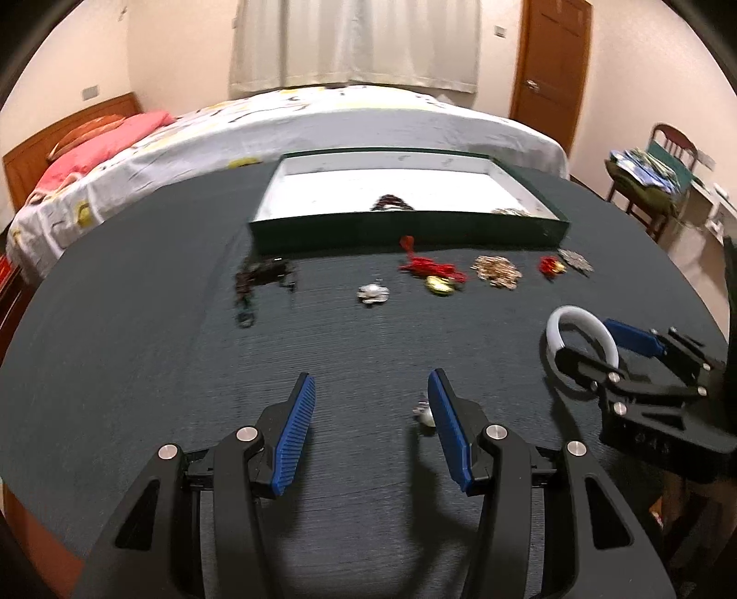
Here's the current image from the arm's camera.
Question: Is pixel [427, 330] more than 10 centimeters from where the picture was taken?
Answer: Yes.

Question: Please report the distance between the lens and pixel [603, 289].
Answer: 22.7 centimeters.

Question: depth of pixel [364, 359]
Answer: 17.2 centimeters.

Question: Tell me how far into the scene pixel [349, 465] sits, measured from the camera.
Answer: 12.7 centimeters.

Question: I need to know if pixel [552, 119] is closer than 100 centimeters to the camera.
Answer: No.

